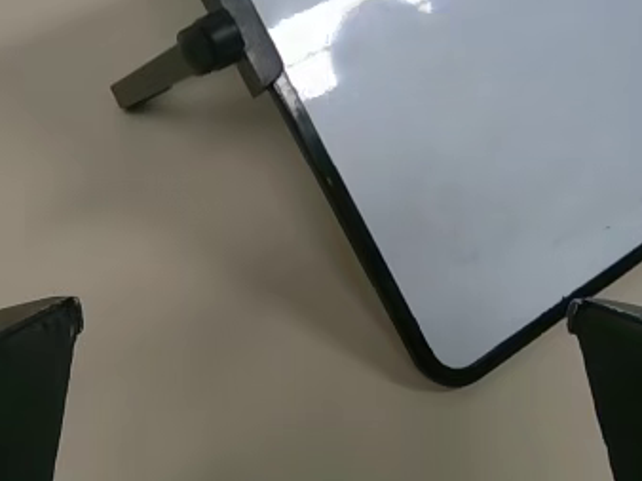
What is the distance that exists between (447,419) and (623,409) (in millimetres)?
91

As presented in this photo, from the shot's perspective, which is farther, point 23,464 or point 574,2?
point 574,2

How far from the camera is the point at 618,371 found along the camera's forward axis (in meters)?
0.094

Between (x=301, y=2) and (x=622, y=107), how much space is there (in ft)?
0.295

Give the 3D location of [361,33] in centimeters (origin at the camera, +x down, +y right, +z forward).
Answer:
(-4.6, 0.9, 16.8)

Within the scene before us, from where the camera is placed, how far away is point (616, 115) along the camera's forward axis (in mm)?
196

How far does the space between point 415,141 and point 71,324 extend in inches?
3.79

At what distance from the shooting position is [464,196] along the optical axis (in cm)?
17.5

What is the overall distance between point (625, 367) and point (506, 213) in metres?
0.090

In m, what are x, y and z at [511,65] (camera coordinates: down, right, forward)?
(-0.042, 0.045, 0.184)

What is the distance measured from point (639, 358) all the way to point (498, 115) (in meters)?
0.102

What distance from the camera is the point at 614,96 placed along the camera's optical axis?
0.645ft

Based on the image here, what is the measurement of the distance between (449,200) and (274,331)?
54 mm

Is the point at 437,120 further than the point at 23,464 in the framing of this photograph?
Yes

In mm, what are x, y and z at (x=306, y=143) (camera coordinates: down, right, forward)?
(-21, -3, 160)

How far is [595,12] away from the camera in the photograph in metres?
0.196

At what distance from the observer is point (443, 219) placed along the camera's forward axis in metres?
0.172

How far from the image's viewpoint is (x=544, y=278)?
0.181 m

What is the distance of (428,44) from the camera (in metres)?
0.175

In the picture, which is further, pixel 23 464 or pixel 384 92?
pixel 384 92

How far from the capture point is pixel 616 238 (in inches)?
7.54
